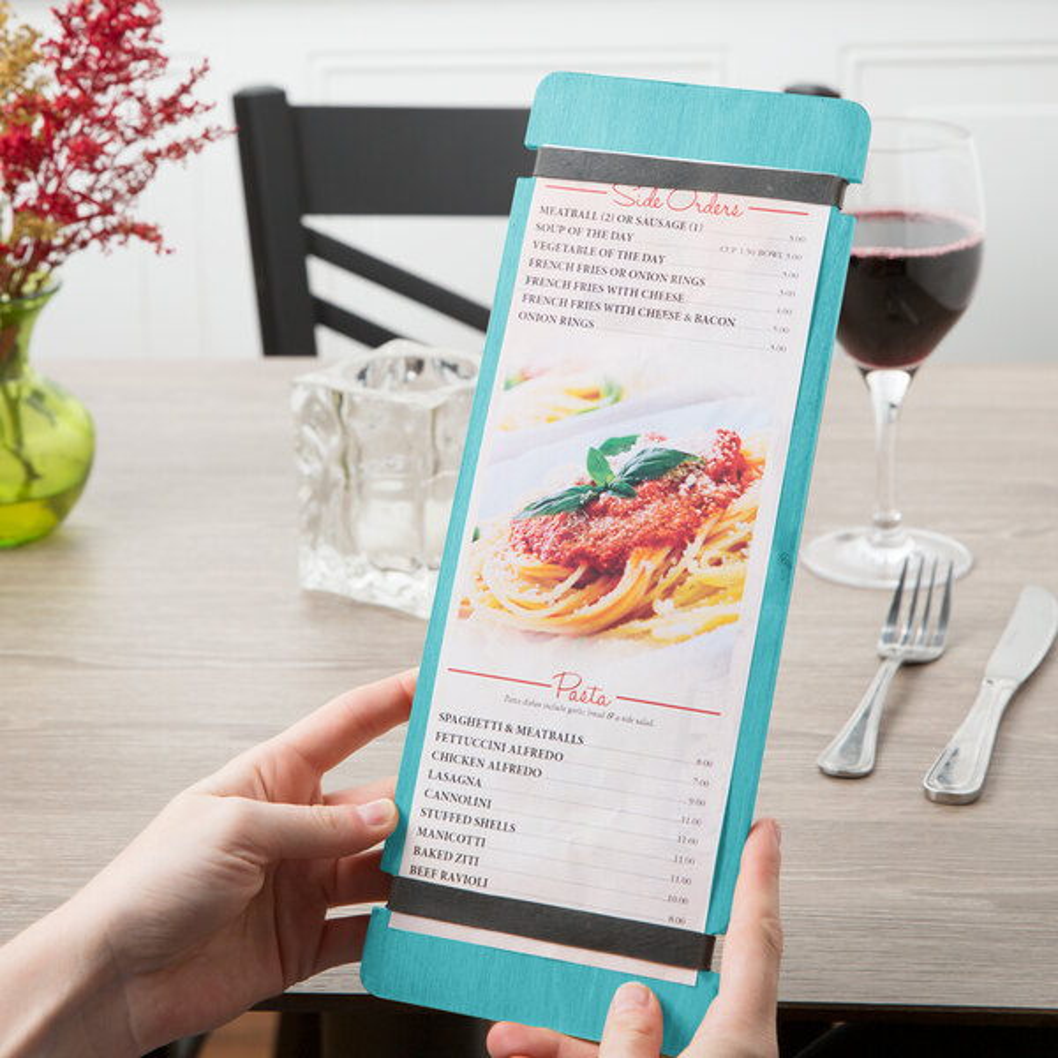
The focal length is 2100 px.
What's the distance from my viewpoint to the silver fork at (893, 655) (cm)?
Approximately 83.2 cm
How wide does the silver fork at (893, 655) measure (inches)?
Approximately 0.8 in
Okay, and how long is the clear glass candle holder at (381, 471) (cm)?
Approximately 11.0 cm
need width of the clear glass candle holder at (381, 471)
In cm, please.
Approximately 6.7 cm
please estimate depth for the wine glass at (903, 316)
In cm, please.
Approximately 85.6 cm
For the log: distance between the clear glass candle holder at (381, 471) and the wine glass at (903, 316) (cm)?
Approximately 22.5 cm
